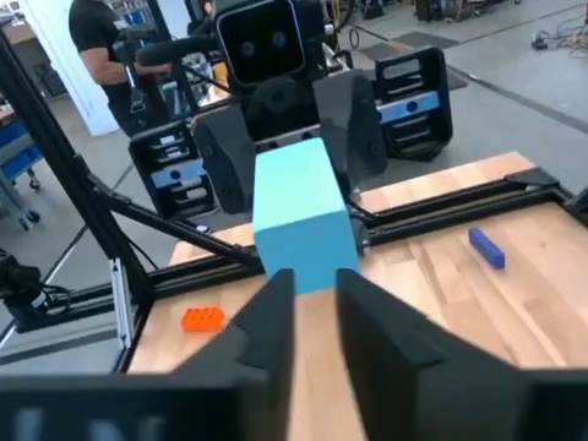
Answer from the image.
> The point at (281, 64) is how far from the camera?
Approximately 9.6in.
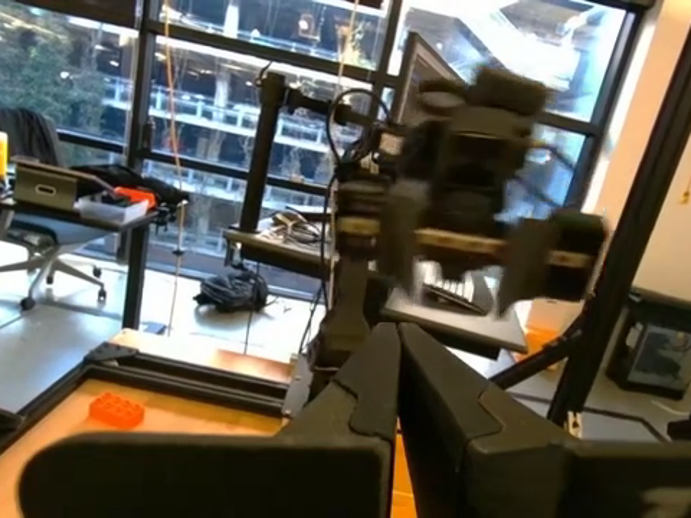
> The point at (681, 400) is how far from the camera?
Approximately 128.5in.
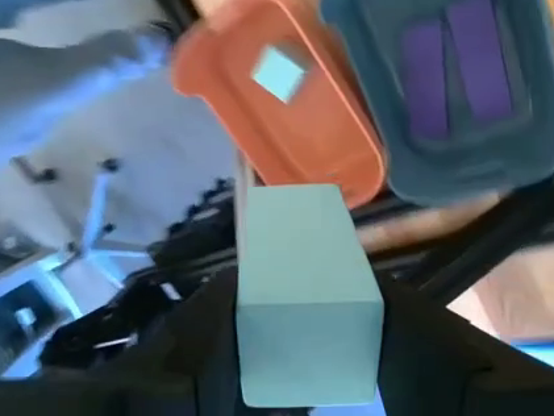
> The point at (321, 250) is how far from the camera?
Approximately 3.9in.
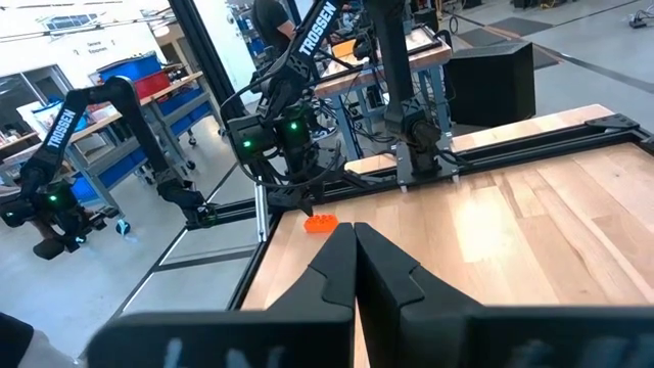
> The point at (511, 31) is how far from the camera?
Approximately 184.1in.
